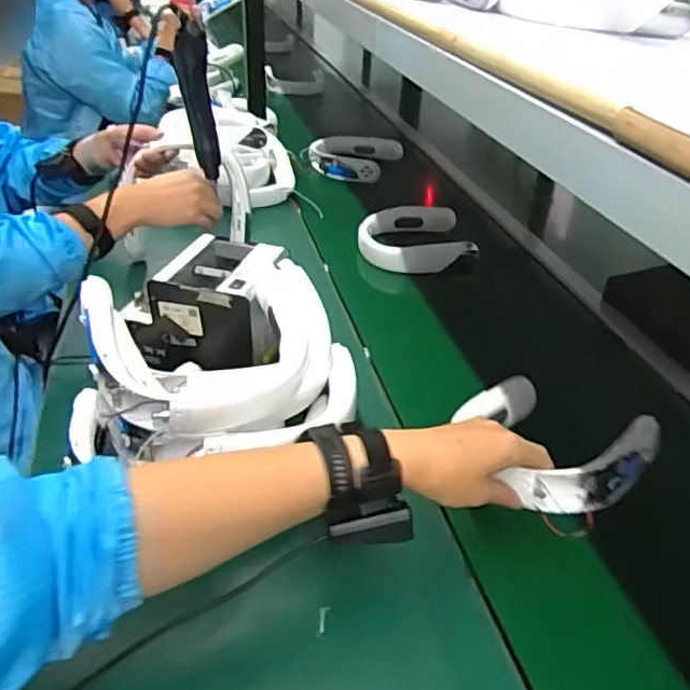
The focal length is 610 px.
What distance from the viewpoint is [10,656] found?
37.6 cm

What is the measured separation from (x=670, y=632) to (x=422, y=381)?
1.717 ft

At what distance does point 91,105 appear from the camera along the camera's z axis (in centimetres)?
158.2

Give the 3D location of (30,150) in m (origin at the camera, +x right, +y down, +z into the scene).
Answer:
(-0.536, -0.349, 1.120)

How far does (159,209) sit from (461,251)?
1.679ft

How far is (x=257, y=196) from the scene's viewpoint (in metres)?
1.23

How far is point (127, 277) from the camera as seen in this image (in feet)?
3.55

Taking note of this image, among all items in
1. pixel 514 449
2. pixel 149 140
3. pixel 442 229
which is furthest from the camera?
pixel 442 229

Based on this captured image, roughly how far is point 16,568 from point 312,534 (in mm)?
217

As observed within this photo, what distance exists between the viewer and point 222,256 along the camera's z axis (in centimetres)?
83.2

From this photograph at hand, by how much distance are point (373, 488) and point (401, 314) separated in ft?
2.16

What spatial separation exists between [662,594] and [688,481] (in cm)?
15.8

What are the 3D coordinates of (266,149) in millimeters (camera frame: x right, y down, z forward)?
(-161, -431, 1312)

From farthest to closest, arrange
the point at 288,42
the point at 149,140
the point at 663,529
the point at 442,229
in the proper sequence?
the point at 288,42 → the point at 442,229 → the point at 149,140 → the point at 663,529

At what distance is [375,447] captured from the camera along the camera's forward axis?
0.51 metres

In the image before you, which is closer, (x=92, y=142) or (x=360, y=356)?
(x=360, y=356)

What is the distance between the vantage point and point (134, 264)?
3.533ft

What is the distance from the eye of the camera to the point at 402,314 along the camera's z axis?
3.731ft

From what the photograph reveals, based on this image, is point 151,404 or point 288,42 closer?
point 151,404

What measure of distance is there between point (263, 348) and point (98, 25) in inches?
46.24

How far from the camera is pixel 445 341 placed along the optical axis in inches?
43.53

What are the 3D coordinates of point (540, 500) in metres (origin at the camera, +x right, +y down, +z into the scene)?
(0.191, 0.145, 0.582)
